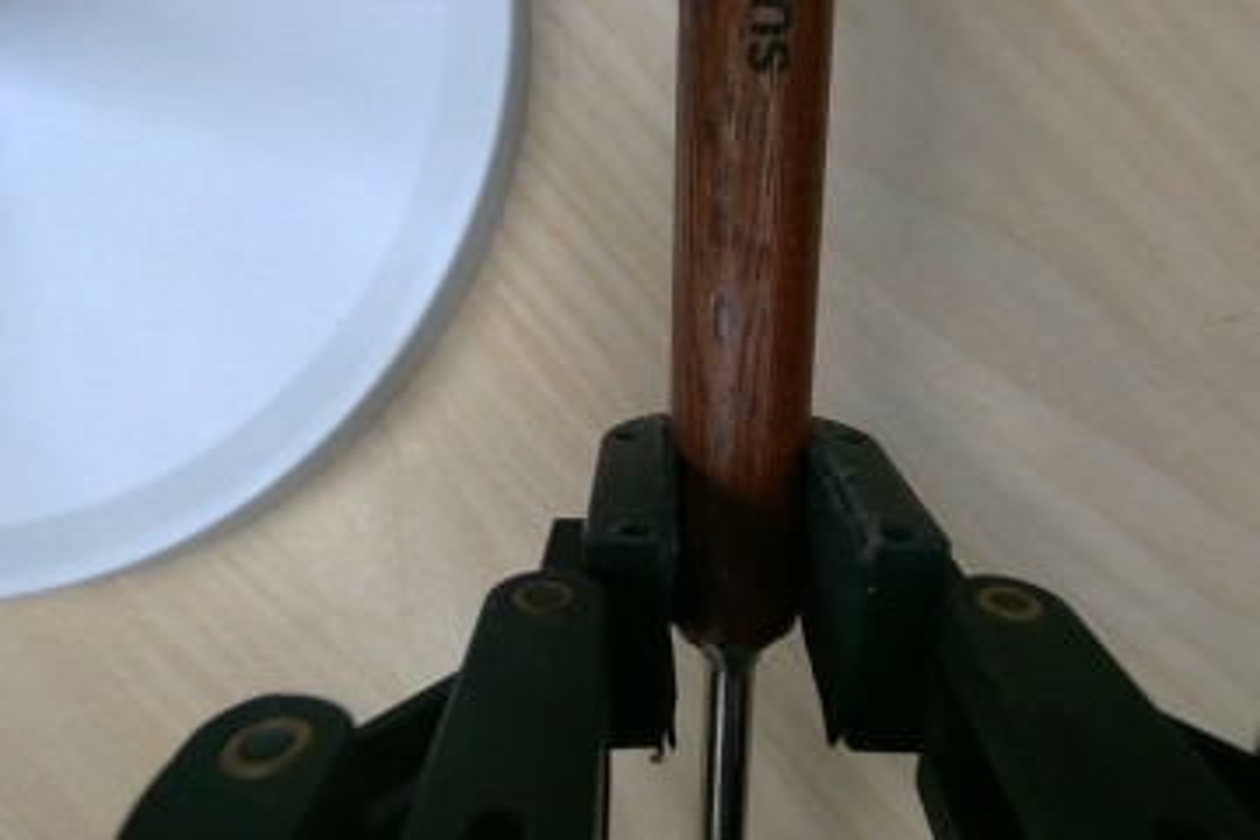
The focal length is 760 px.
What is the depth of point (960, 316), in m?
0.142
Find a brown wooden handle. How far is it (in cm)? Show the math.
Location: (754, 43)
Edge pixels: (672, 321), (812, 324)
Size in the image = sqrt((812 - 672)^2 + (324 - 321)^2) = 140 px
True size: about 1.6 cm
Depth = focal length * true size / size in the image = 760 * 1.6 / 140 = 8.7 cm
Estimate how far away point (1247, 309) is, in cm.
14.1
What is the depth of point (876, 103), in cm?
14.3
